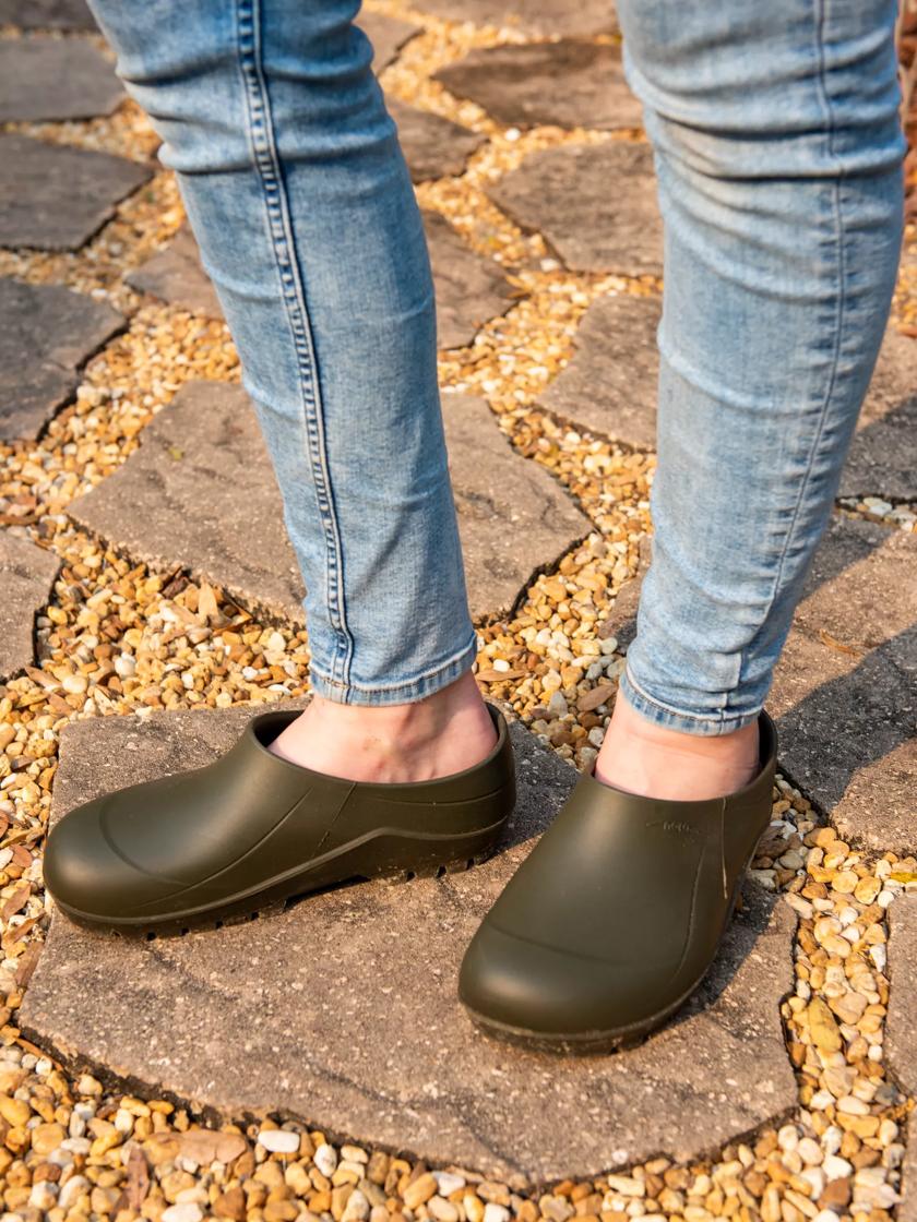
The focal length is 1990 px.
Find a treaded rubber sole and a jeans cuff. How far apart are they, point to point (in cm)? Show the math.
Treaded rubber sole: pixel (312, 883), depth ≈ 116.3 cm
Jeans cuff: pixel (397, 689), depth ≈ 111.4 cm
Gap in the image plane ≈ 12.6 cm
Depth gap = 116.3 − 111.4 = 4.9 cm
Straight-line distance = √(gap in the image plane² + depth gap²) = √(12.6² + 4.9²) = 13.5 cm
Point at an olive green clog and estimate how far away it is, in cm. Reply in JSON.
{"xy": [264, 834], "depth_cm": 112.9}
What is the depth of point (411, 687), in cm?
111.6
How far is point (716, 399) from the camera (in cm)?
98.1
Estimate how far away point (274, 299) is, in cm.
101.2
